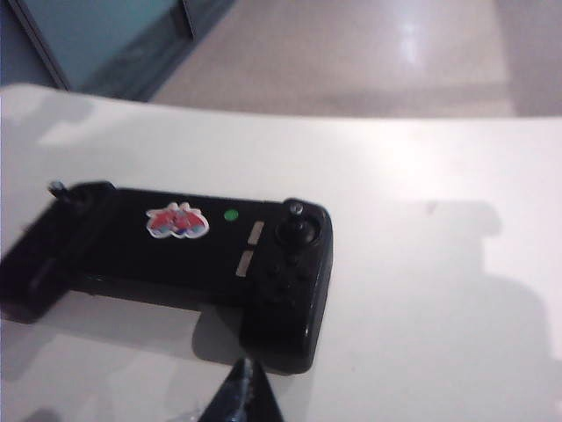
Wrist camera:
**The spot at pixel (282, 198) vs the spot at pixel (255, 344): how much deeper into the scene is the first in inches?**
4.4 inches

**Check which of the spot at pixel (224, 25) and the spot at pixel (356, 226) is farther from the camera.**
the spot at pixel (224, 25)

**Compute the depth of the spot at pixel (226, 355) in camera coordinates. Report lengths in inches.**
9.4 inches

